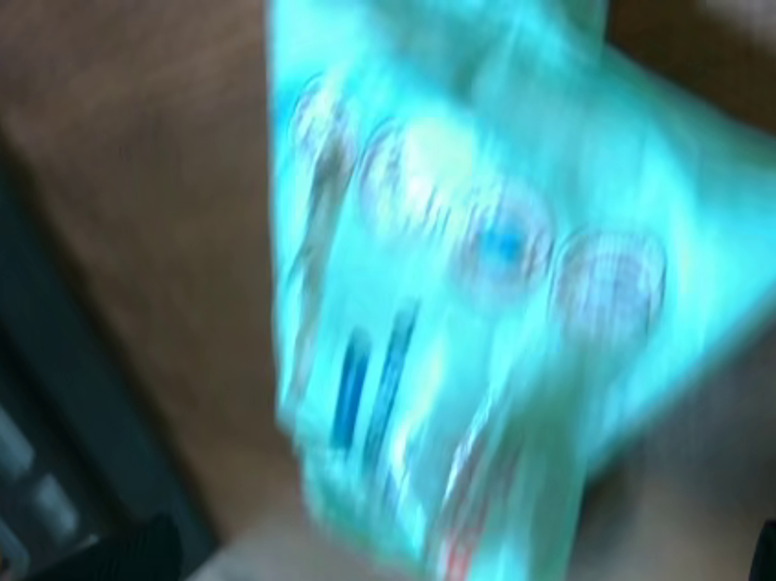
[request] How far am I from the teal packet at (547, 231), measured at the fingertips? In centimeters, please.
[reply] 5 cm
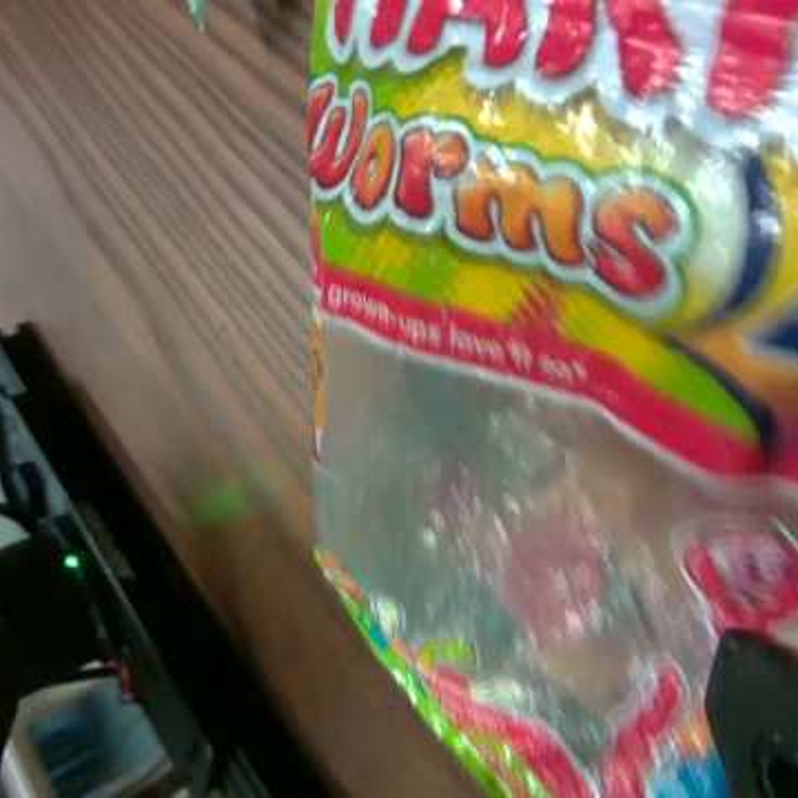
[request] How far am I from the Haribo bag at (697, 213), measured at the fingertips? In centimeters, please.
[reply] 7 cm
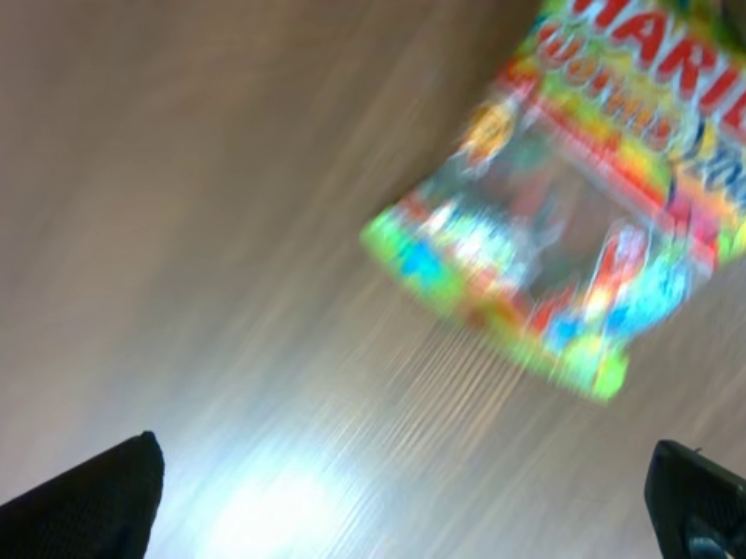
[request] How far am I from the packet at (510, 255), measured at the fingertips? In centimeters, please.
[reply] 15 cm
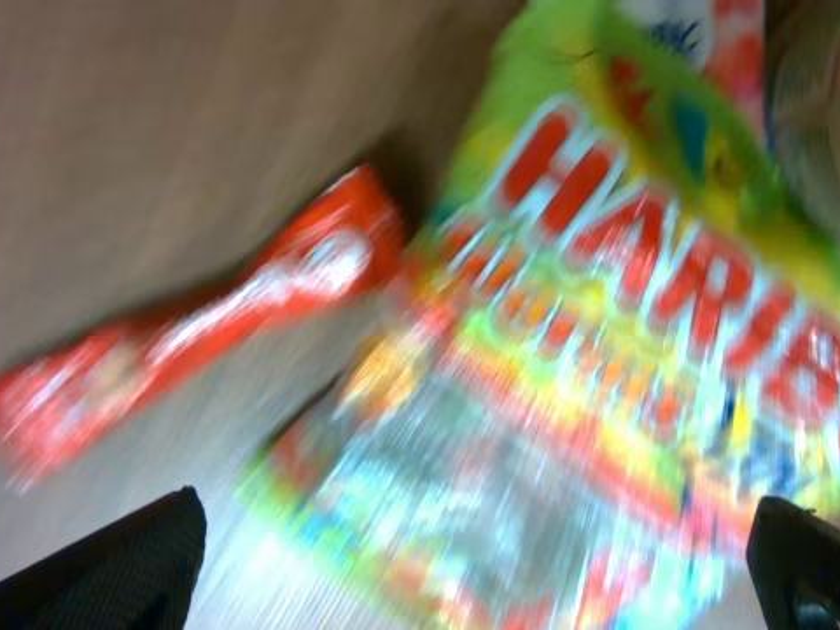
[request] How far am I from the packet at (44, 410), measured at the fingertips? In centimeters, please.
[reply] 18 cm
